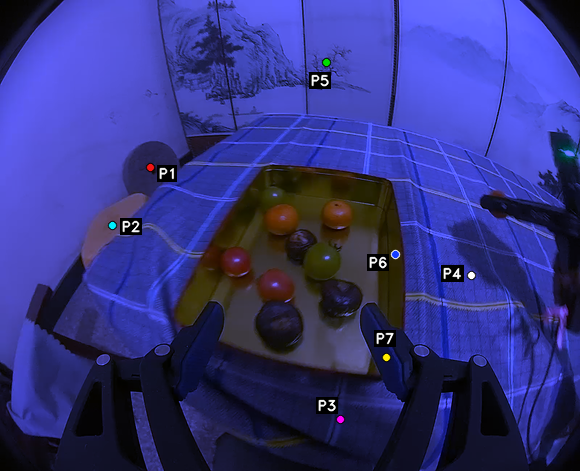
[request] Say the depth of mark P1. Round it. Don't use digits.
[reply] One hundred twenty-six centimetres
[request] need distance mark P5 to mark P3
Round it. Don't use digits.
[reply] One hundred twenty-three centimetres
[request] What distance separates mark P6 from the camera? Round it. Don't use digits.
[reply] Twenty-one centimetres
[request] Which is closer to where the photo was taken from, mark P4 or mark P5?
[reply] Mark P4
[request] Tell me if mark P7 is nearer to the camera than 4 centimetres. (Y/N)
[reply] N
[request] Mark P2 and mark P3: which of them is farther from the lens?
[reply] Mark P2
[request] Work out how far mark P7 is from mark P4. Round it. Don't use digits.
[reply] Twenty-three centimetres
